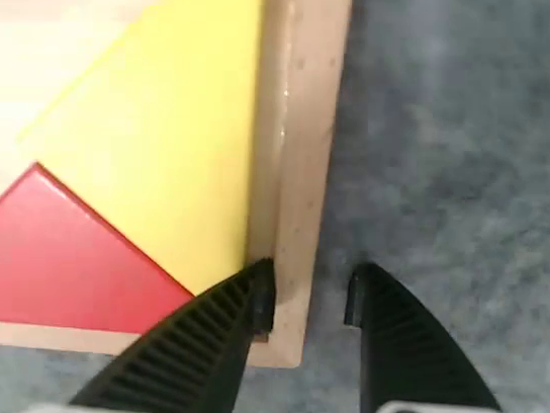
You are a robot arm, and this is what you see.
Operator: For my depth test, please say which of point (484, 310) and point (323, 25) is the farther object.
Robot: Comparing how far point (484, 310) and point (323, 25) are from the camera, the farther is point (484, 310).
